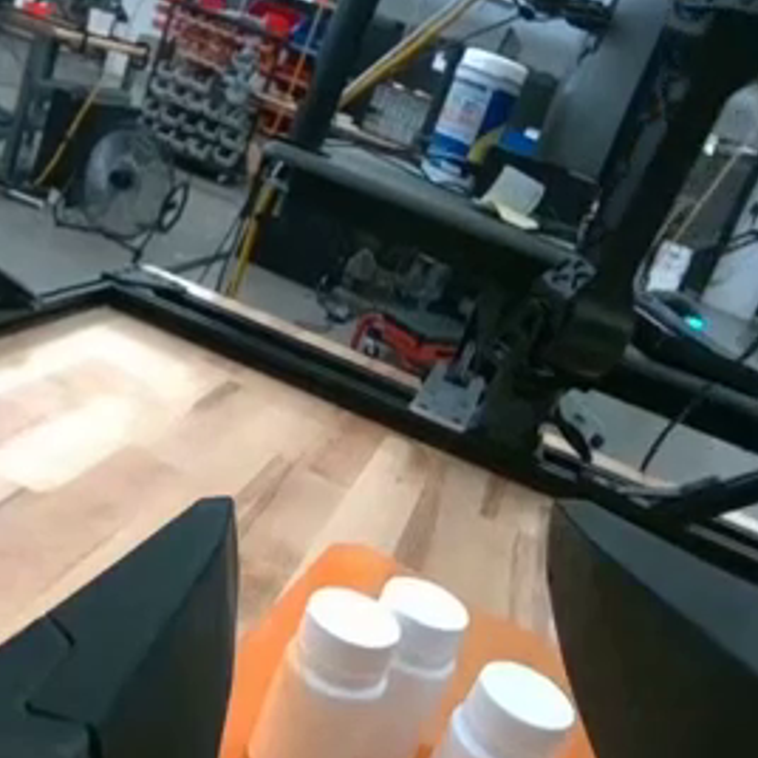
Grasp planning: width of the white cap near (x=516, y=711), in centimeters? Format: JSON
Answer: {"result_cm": 3.4}
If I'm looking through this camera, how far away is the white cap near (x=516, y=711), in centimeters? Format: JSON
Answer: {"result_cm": 31.1}
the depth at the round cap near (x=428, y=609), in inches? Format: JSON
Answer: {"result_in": 14.0}
